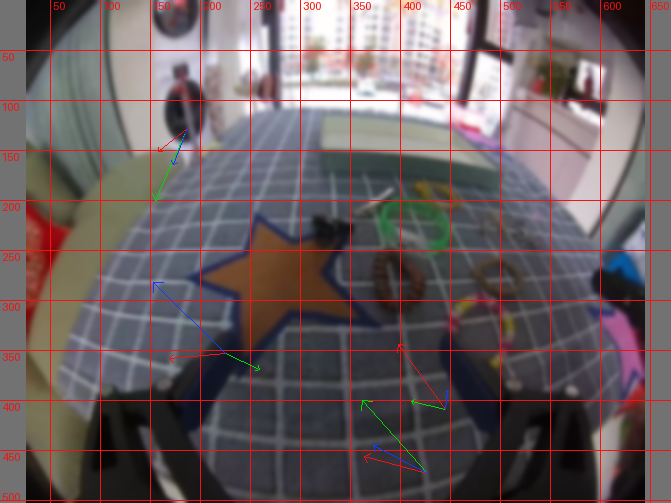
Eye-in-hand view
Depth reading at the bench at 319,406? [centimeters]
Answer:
About 12.7 centimetres.
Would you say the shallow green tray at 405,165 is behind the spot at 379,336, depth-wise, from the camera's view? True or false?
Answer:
True.
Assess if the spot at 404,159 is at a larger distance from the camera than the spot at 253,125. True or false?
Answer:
False.
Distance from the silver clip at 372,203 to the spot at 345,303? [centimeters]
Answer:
About 12.4 centimetres.
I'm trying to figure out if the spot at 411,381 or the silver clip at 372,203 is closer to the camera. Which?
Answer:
The spot at 411,381.
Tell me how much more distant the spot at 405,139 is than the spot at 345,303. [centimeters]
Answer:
About 23.3 centimetres.
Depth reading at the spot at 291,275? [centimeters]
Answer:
About 19.1 centimetres.
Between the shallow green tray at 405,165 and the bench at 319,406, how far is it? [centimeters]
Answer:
About 29.3 centimetres.
